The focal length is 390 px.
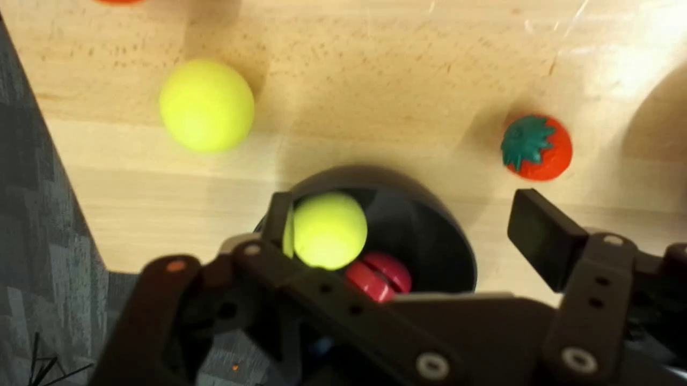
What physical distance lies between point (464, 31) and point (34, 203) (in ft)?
5.825

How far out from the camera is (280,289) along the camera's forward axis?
3.64 inches

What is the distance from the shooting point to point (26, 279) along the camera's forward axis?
1755 mm

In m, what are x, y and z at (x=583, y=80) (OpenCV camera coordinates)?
(0.156, -0.075, 0.258)

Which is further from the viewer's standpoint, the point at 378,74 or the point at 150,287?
the point at 378,74

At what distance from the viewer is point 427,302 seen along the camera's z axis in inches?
3.64

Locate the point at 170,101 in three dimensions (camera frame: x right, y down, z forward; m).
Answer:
(-0.104, -0.056, 0.236)

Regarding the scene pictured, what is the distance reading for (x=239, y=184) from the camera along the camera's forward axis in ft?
1.086

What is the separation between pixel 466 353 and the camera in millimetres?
78

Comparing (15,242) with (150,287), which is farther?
(15,242)

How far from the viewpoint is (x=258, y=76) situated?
0.911 ft

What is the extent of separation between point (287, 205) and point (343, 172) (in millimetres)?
122

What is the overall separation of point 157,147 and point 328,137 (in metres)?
0.140

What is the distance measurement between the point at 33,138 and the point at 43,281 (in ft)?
2.495

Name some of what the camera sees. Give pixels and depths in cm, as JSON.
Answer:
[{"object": "radish", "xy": [372, 280], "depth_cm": 30.7}, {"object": "yellow ball", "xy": [329, 230], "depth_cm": 25.2}, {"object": "strawberry", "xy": [536, 147], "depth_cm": 24.6}]

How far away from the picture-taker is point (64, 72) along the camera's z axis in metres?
0.287

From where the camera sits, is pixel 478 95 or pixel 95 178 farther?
pixel 95 178

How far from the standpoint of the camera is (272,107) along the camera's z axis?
290 millimetres
